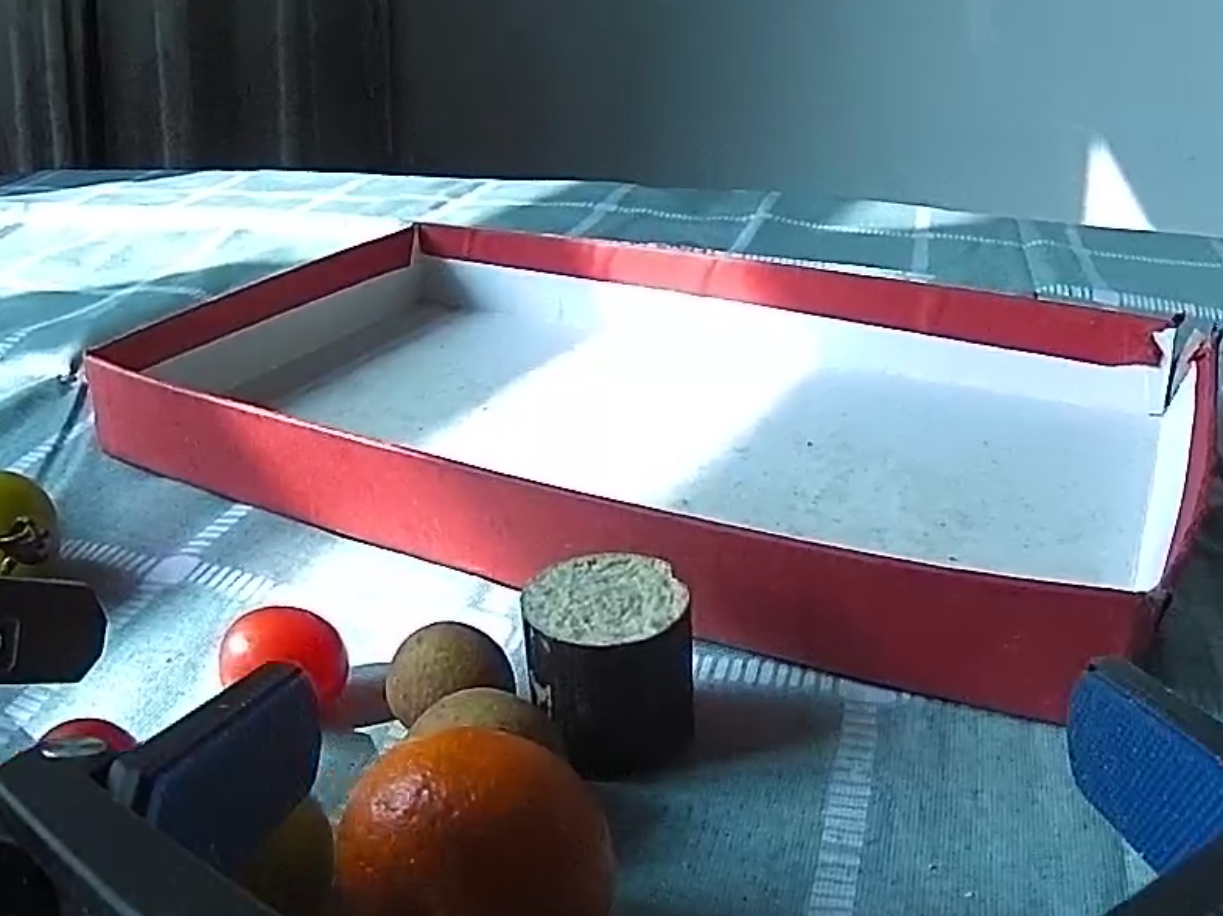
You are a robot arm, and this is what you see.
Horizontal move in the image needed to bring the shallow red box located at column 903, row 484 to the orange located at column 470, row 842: left.
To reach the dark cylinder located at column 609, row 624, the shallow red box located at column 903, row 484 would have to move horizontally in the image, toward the left.
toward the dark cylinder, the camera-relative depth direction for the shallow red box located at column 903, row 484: closer
